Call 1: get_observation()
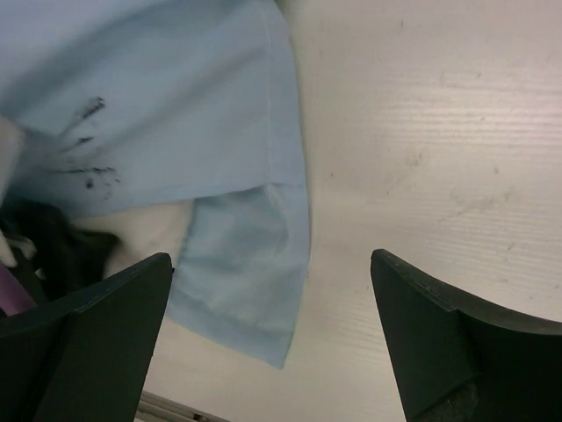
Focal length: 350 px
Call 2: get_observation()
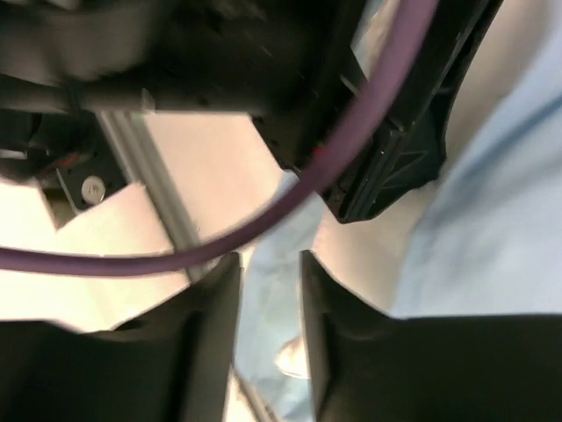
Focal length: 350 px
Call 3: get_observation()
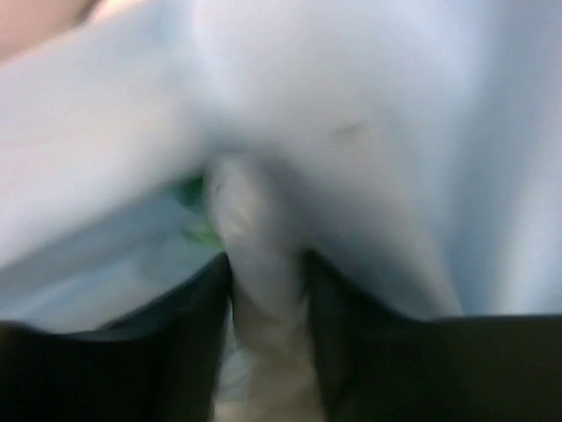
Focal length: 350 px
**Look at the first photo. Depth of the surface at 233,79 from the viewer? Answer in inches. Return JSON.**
{"estimate_in": 10.7}

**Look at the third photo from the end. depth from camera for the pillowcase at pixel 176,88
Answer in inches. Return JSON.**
{"estimate_in": 10.9}

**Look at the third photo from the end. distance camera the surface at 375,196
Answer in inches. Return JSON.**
{"estimate_in": 10.2}

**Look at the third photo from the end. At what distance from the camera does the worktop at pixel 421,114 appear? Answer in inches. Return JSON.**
{"estimate_in": 9.6}

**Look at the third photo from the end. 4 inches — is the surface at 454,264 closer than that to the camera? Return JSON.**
{"estimate": false}

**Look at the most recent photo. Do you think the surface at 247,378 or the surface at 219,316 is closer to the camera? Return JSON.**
{"estimate": "surface at 219,316"}

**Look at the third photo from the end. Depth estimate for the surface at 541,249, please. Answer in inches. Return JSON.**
{"estimate_in": 9.0}

